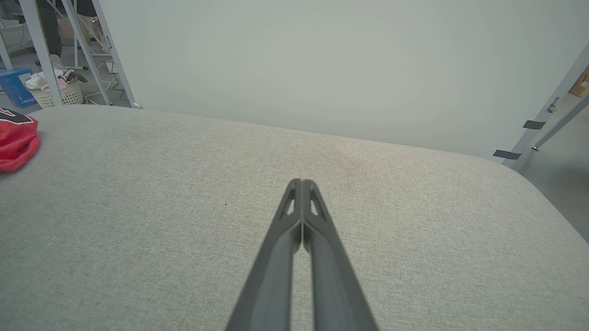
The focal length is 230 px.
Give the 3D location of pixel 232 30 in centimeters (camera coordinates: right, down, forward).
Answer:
(-15.4, -34.0, 56.4)

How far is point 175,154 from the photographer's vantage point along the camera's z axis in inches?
13.90

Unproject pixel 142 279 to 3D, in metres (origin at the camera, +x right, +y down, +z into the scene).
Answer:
(-0.142, 0.108, 0.207)

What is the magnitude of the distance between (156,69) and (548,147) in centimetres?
204.5

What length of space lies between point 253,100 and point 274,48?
0.536 ft

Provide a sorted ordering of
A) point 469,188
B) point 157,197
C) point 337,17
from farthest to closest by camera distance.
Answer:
point 337,17 > point 469,188 > point 157,197

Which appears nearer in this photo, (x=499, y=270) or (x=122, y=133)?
(x=499, y=270)

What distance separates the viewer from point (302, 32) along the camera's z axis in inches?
20.87

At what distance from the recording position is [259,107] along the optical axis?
681mm

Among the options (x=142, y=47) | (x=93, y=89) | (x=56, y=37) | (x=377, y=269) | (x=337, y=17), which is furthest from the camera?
(x=56, y=37)

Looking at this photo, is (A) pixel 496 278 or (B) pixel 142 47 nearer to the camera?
(A) pixel 496 278

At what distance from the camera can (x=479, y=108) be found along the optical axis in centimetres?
53.8

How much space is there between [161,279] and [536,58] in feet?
2.488

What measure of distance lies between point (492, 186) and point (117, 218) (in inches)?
21.02

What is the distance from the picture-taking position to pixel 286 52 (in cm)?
56.6

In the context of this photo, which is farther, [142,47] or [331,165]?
[142,47]

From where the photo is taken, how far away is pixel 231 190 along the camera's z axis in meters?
0.299

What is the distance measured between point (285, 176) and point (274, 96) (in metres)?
0.387

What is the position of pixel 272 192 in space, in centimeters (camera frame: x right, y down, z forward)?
(-2.8, 3.7, 30.0)

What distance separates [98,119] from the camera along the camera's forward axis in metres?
0.442

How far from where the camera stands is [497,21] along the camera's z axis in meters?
0.430

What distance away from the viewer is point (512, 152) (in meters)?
0.583

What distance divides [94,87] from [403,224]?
1.974 m
